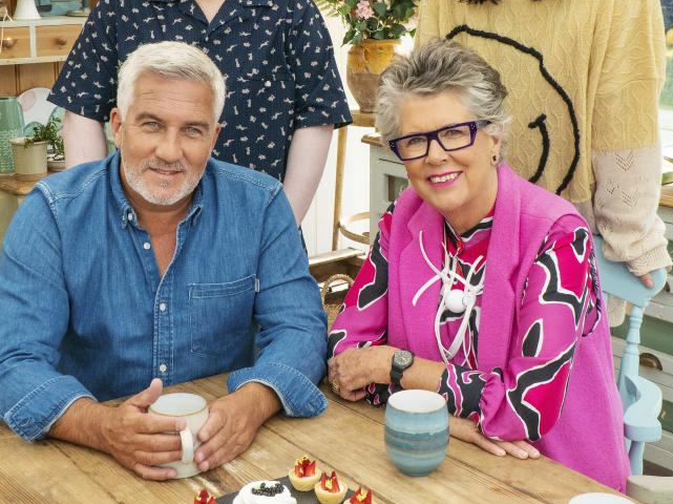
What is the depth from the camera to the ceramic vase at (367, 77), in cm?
360.7
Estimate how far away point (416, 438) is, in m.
1.355
